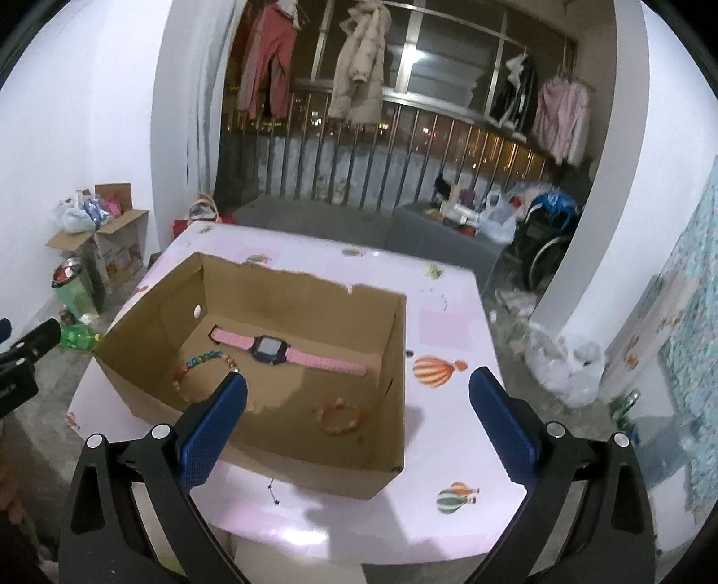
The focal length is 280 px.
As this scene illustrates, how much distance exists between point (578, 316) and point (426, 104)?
1815mm

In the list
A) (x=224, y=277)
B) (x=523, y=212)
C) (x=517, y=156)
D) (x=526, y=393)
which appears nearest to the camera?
(x=224, y=277)

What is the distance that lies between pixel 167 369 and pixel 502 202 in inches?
51.91

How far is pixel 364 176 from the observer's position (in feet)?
7.10

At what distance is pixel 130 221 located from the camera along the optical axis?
1.04 meters

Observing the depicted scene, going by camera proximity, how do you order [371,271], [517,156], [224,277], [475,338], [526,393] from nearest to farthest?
[224,277], [475,338], [371,271], [526,393], [517,156]

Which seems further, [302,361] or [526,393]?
[526,393]

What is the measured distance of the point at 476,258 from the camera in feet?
3.46

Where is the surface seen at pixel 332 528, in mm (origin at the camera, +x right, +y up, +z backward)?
(-21, -209, -187)

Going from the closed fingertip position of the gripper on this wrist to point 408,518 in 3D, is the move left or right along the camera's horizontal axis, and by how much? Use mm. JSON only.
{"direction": "right", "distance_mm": 50}

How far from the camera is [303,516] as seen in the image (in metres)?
0.19

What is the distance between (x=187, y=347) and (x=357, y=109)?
5.442 feet

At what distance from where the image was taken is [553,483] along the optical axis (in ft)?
0.13

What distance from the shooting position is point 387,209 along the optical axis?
2313 millimetres

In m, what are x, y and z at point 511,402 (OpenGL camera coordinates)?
(0.050, -0.033, -0.073)

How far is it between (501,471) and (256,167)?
8.567ft

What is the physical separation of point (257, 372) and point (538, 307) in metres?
1.40

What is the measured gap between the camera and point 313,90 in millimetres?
1728

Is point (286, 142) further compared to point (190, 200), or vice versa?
point (286, 142)

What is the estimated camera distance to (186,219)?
4.454ft

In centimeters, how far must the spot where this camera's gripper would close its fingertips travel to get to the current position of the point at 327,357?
23.2

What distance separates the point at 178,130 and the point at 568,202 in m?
2.09

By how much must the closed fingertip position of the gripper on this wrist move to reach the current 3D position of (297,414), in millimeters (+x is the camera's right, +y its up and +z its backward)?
(-66, -93, -154)

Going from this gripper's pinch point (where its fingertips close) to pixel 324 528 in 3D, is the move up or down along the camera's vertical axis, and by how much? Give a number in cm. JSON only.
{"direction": "down", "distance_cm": 17.2}

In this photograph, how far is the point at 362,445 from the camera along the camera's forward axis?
0.27 metres

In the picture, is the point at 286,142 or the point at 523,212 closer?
the point at 523,212

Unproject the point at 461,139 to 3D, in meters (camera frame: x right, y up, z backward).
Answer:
(0.841, 1.260, -1.822)
